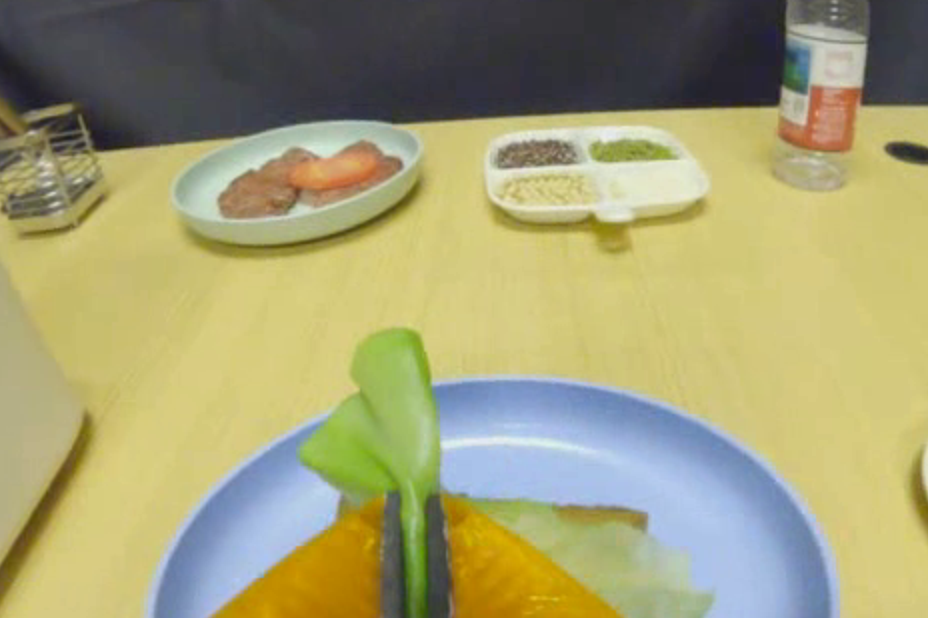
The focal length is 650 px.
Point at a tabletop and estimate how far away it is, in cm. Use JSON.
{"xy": [745, 291], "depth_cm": 33.4}
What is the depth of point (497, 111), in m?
0.766
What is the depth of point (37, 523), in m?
0.213
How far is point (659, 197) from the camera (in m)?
0.425
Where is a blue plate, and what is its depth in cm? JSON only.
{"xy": [745, 491], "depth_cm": 17.8}
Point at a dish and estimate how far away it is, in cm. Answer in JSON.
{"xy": [295, 183], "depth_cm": 50.4}
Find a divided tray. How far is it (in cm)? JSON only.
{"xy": [597, 177], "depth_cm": 46.5}
